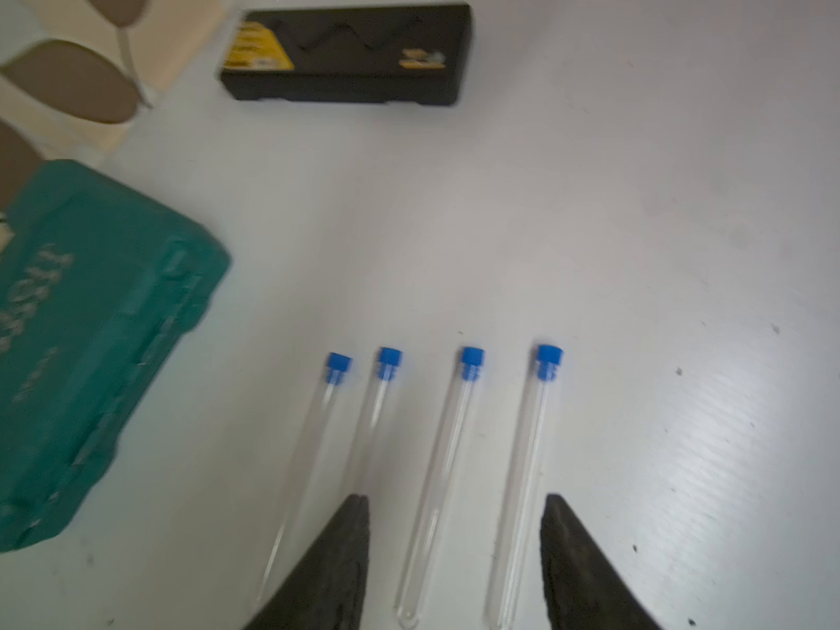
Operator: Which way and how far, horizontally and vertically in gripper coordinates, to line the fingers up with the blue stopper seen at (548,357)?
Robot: Move 6.2 centimetres to the right and 4.3 centimetres down.
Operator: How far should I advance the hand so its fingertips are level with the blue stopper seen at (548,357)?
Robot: 13.5 centimetres from the fingertips.
